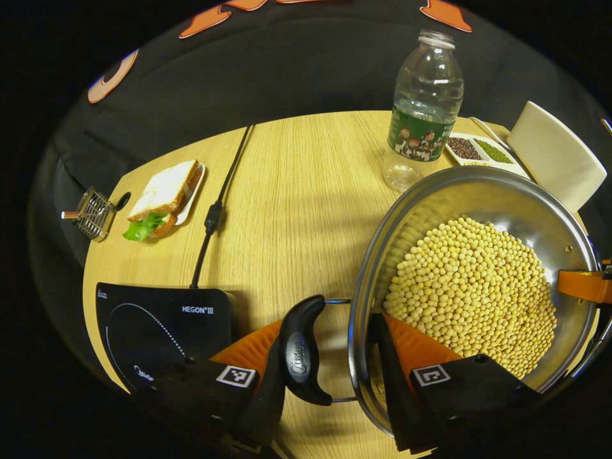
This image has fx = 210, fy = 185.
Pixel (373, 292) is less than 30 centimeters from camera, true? Yes.
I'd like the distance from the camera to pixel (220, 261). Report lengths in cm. 21.0 centimeters.
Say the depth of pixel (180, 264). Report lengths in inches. 8.4 inches.
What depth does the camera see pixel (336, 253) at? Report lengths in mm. 196 millimeters.
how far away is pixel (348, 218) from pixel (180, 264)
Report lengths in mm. 210 millimeters.
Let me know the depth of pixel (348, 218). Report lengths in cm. 21.5 centimeters.
